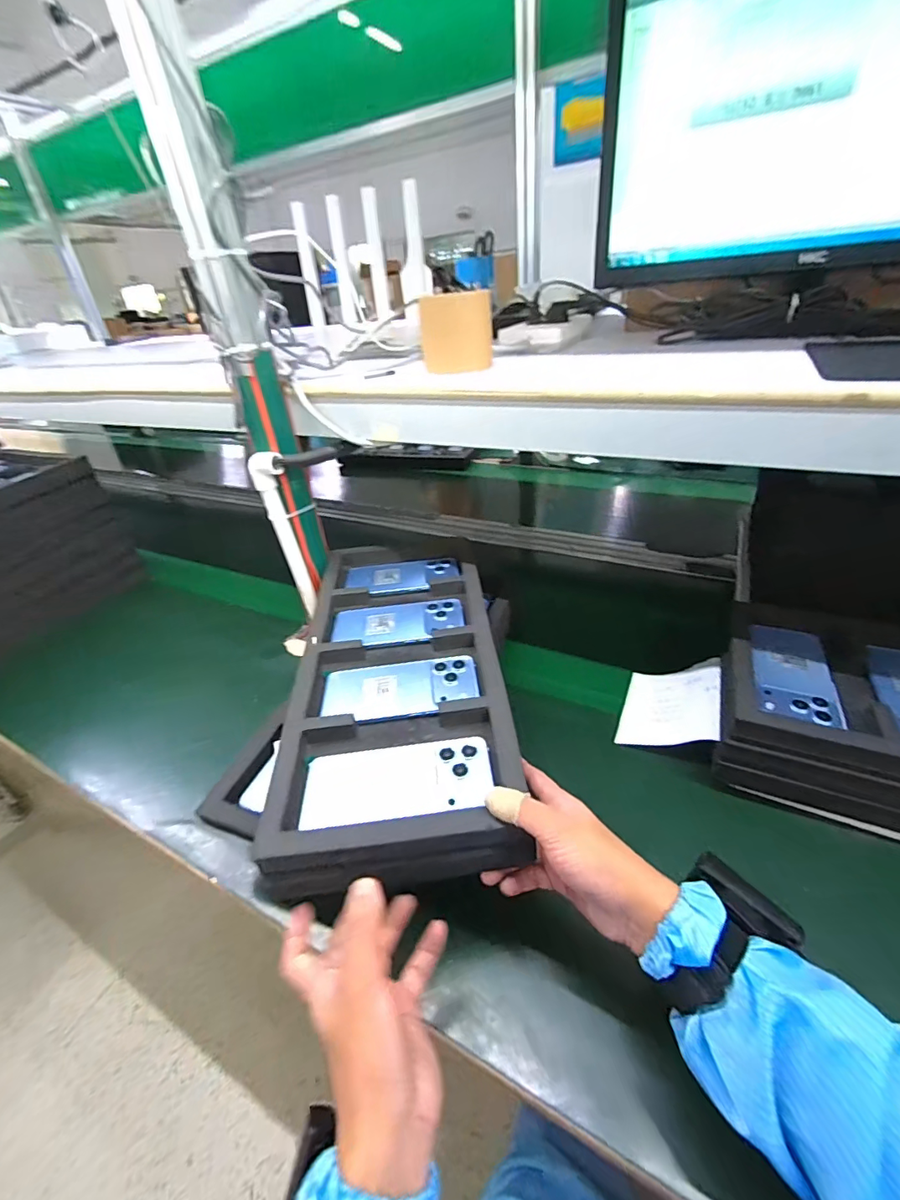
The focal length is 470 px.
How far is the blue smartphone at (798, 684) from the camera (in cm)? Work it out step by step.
Opposite edges: (802, 632), (802, 722)
Physical size across the view ≈ 9.8 cm
Apparent size = 722 − 632 = 90 px
Distance = focal length × physical size ÷ apparent size = 470 × 9.8 ÷ 90 = 51.2 cm
